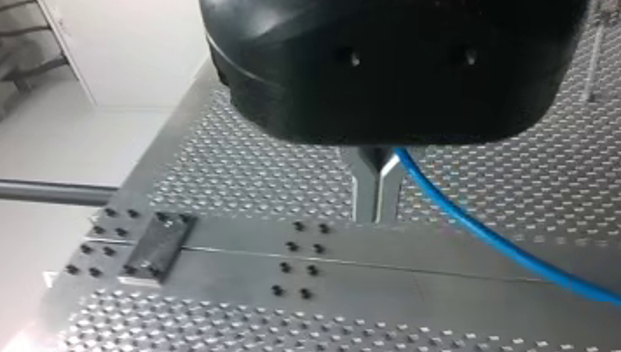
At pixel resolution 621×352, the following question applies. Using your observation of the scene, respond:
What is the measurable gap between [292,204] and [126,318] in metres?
0.216

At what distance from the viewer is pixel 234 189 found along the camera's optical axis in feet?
2.186

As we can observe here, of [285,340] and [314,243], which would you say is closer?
[285,340]

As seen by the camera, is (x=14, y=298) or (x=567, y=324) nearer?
(x=567, y=324)

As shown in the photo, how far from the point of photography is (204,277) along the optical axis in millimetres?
565

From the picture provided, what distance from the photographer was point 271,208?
63.1 cm

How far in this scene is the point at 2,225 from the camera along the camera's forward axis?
1753mm

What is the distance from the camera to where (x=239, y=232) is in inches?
23.88

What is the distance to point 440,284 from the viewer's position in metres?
0.511

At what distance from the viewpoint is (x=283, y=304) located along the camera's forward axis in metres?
0.523

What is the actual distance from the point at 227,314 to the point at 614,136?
50.2 centimetres

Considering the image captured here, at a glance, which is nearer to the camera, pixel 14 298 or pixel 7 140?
pixel 14 298

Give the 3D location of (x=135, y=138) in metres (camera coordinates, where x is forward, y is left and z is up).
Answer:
(2.002, 0.647, 0.138)

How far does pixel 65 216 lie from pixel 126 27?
67.6 cm

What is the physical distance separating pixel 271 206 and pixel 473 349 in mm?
284

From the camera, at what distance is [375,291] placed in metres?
0.517

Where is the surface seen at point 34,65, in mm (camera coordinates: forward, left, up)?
(2434, 1224, 490)
